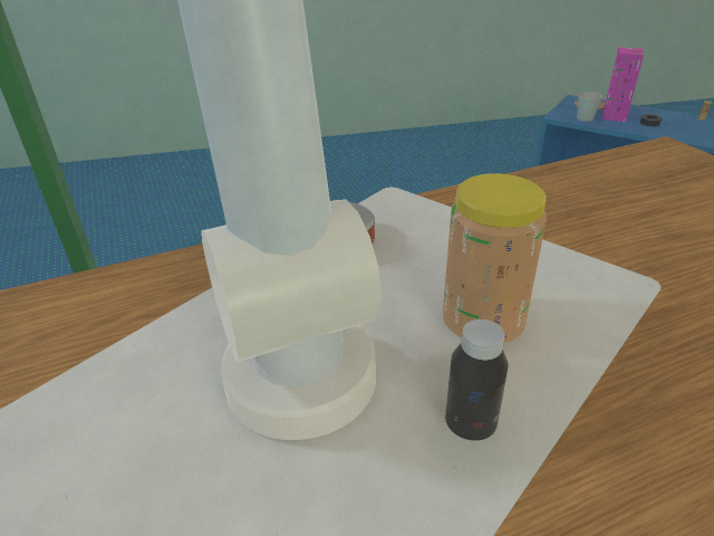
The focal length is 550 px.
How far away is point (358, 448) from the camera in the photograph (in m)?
0.437

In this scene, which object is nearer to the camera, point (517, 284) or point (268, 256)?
point (268, 256)

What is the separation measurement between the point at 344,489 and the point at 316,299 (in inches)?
5.68

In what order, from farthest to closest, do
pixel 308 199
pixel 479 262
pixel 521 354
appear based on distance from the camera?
pixel 521 354
pixel 479 262
pixel 308 199

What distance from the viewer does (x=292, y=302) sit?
382 mm

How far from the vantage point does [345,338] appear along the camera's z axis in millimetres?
490

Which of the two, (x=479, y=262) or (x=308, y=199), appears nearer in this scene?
(x=308, y=199)

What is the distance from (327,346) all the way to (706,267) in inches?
18.33

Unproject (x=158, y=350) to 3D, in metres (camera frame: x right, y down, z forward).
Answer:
(-0.193, 0.080, 0.535)

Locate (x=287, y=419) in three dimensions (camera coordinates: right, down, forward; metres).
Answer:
(-0.054, 0.117, 0.426)

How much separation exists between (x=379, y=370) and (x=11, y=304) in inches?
16.30

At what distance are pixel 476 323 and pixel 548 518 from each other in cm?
14.4

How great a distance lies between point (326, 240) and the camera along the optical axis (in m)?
0.393

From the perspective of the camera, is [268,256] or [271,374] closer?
[268,256]

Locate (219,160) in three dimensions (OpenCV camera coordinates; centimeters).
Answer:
(-9.2, -7.2, 36.6)

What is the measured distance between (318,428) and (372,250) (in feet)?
0.493

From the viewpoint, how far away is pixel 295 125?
0.354 meters

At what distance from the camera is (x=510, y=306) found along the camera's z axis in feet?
1.629

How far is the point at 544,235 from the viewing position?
0.689 metres

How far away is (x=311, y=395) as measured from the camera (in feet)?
1.433

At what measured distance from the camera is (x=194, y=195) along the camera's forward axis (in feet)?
9.224

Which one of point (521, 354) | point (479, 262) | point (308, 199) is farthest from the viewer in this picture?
point (521, 354)

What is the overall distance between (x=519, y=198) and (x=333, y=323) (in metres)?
0.192
